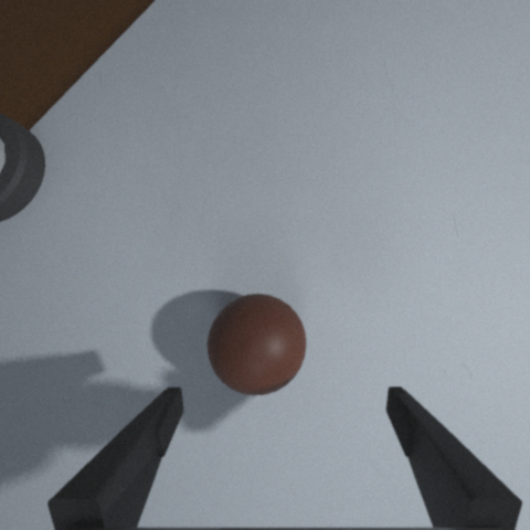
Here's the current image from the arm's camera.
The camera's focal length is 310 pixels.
The Euclidean distance from the gripper fingertips to the ball is three centimetres.
The straight-line distance between the gripper tips and pixel x=442, y=239 is sixteen centimetres.
The TCP, moving up or down in the tool frame to center on pixel x=359, y=101, needs to go sixteen centimetres up.
The straight-line distance between the gripper tips and pixel x=95, y=340 is sixteen centimetres.
Pixel x=359, y=101 appears at a camera distance of twenty-four centimetres.
